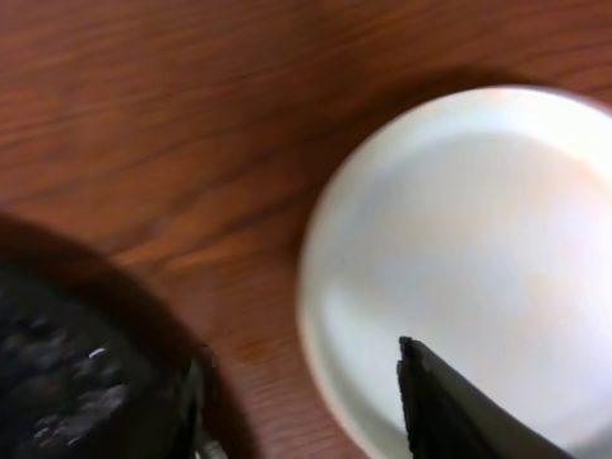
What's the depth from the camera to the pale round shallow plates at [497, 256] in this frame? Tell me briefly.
I'd say 8.3 inches.

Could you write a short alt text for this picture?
A pale round dish and a shiny black object rest on a reddish-brown wood-grain surface.

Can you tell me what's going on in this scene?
The camera looks down at a reddish-brown surface with a wood grain. A pale round dish, with nothing obvious in it, is partly in view on the right, and something black and shiny is in the lower left corner. Two dark gripper tips poke in from the bottom edge.

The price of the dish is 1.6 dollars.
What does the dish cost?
The dish costs 1.6 dollars.

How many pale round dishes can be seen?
Just one

